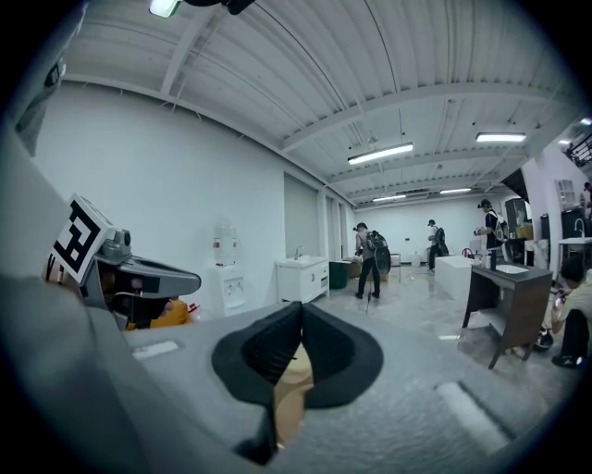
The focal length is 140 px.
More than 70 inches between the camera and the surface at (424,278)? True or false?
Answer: true
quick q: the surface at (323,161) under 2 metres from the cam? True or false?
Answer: false
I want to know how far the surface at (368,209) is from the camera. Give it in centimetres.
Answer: It's about 533.8 centimetres away.
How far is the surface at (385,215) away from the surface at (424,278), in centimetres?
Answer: I'd say 284.0 centimetres.
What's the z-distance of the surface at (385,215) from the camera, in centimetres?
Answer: I'd say 503.8 centimetres.
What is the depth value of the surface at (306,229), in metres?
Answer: 3.363 metres from the camera.
